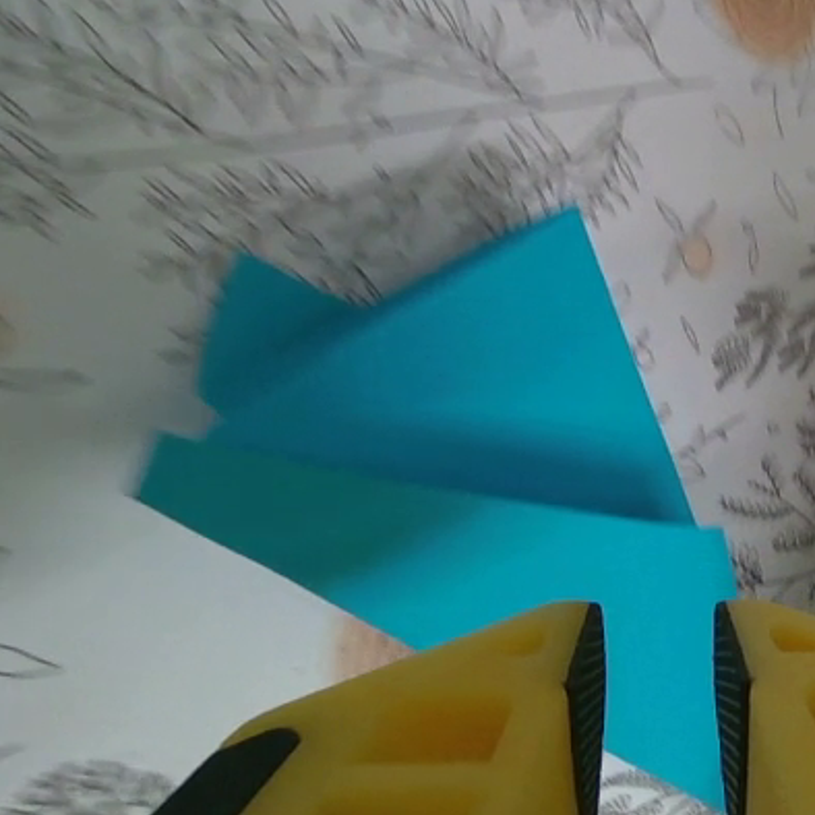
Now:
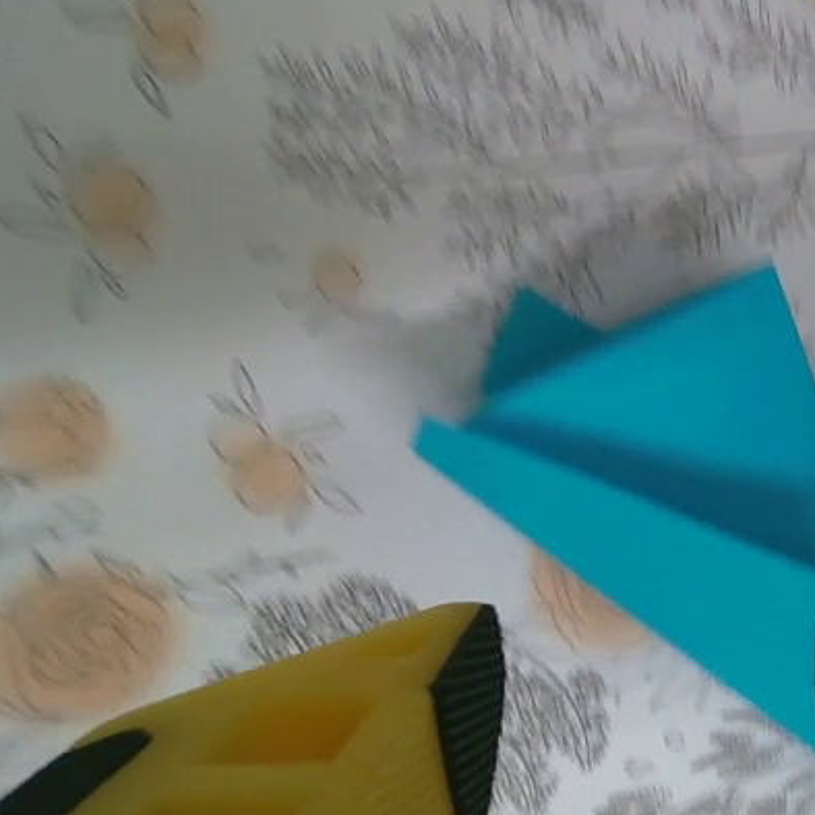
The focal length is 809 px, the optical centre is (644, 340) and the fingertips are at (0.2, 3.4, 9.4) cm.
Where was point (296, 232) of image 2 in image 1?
out of view
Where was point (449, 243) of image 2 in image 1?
[151, 258]
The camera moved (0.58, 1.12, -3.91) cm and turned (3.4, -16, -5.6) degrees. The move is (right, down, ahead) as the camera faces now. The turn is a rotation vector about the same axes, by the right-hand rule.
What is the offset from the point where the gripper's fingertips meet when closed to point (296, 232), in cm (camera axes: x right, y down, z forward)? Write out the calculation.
In image 1: out of view, so can't triangulate
Depth ≈ 16.3 cm
Right of the camera = (x - centre x) · depth / focal length = (296 - 644) · 16.3 / 809 = -7.0 cm
Down from the camera = (y - centre y) · depth / focal length = (232 - 340) · 16.3 / 809 = -2.2 cm
From the fingertips = (right, down, depth) - fingertips = (-7.0, -2.2, 16.3) - (0.2, 3.4, 9.4) = (-7.2, -5.6, 6.9) cm
If I closed now, would that point be between the fingertips? no
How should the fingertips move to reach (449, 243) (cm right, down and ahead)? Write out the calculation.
In image 1: (151, 258)
Lens distortion: small
Corrected for the turn = (151, 258) rotated by (-3.4, 16, 5.6) degrees = (430, 281)
Shift in y = 281 - 243 = 38 px
Pixels from centre = 281 - 340 = -59 px
Depth = (focal length · move down - pixels from centre · move ahead) / shift = (809 · 1.12 - (-59) · (-3.91)) / 38 = (906.08 - 230.69) / 38 = 675.39 / 38 = 17.8 cm
Right of the camera = (x - centre x) · depth / focal length = (449 - 644) · 17.8 / 809 = -4.3 cm
Down from the camera = (y - centre y) · depth / focal length = (243 - 340) · 17.8 / 809 = -2.1 cm
From the fingertips = (right, down, depth) - fingertips = (-4.3, -2.1, 17.8) - (0.2, 3.4, 9.4) = (-4.5, -5.5, 8.4) cm
If I closed now, would that point be between the fingertips? no
